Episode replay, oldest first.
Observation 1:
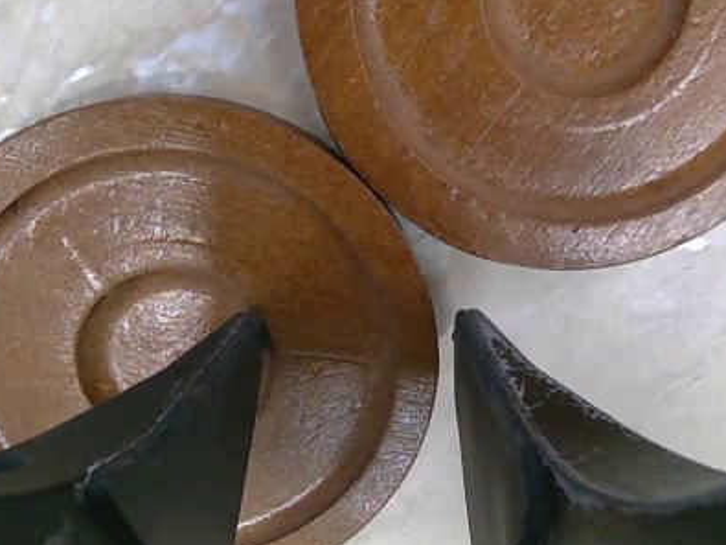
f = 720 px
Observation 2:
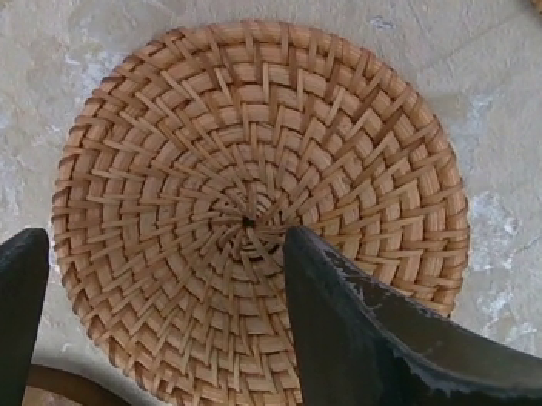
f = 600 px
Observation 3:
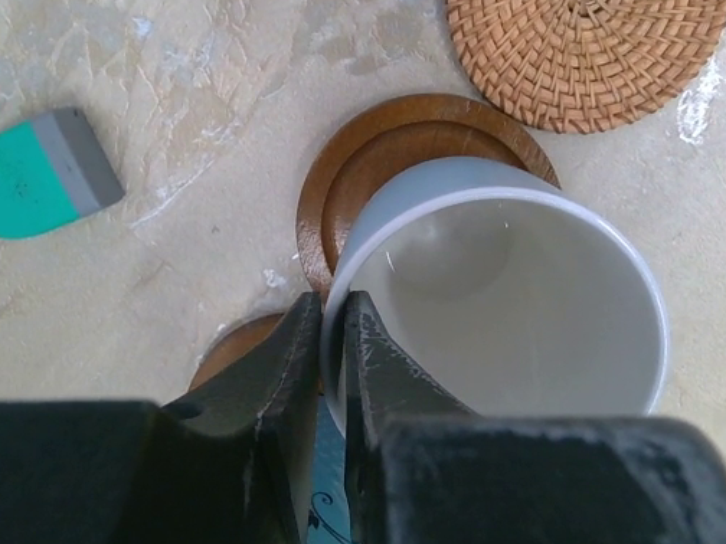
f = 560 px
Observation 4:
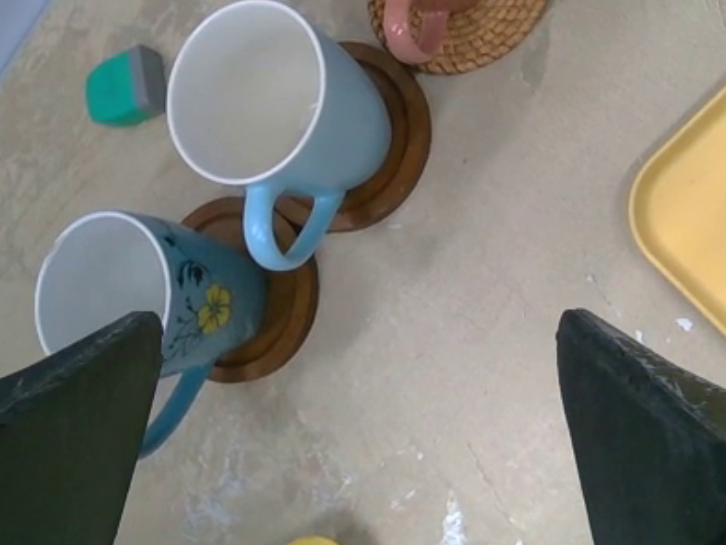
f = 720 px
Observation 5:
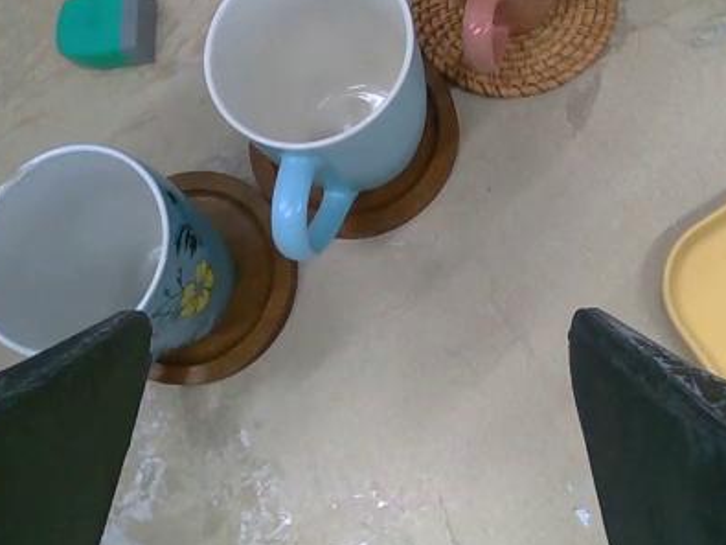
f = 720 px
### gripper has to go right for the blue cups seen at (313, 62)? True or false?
false

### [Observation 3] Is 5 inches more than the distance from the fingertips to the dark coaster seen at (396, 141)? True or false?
true

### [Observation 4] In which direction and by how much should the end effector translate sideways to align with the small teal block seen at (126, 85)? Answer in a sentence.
Seen from the wrist camera, the small teal block seen at (126, 85) is offset from the fingertips by 6.5 inches left.

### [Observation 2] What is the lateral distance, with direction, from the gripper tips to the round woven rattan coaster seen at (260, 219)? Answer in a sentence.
To be in line with the round woven rattan coaster seen at (260, 219), the fingertips should slide 0.9 inches right.

